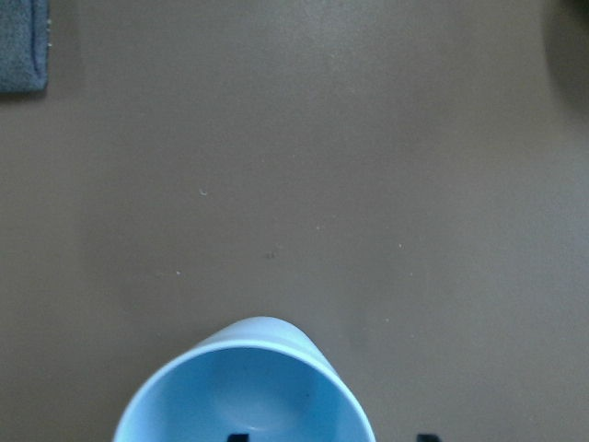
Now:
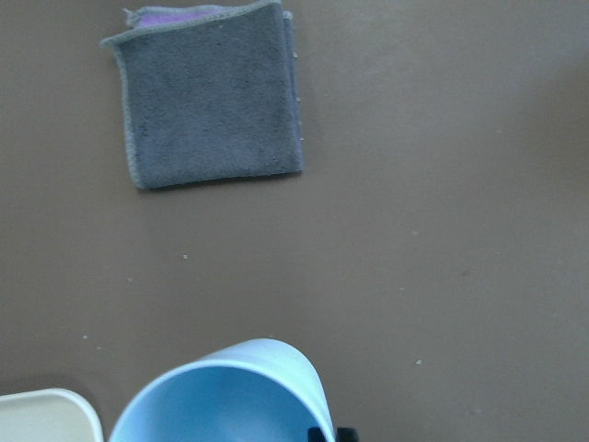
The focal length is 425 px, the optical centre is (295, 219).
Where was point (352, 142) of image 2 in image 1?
[122, 55]
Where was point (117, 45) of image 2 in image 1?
out of view
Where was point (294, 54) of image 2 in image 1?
out of view
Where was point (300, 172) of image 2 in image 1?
[41, 93]
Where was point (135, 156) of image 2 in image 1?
out of view
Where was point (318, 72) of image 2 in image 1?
out of view
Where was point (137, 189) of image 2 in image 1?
out of view
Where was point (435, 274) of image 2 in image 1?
[227, 254]
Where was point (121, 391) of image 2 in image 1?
out of view
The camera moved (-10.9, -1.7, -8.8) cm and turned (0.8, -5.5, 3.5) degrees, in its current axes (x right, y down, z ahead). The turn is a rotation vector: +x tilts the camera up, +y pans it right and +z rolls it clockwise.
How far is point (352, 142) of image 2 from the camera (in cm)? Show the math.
In image 1: (122, 55)
Lens distortion: small
Corrected for the turn = (122, 55) rotated by (-0.8, 5.5, -3.5) degrees = (160, 76)
Shift in x = 160 − 352 = -192 px
Pixels from centre = 160 − 295 = -135 px
Depth = (focal length × move right − pixels from centre × move ahead) ÷ shift = (425 × (-10.9) − (-135) × (-8.8)) ÷ (-192) = (-4632.5 − 1188) ÷ (-192) = -5820.5 ÷ (-192) = 30.3 cm
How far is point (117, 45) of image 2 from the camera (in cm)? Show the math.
In image 1: out of view, so can't triangulate
Estimated depth ≈ 31.1 cm
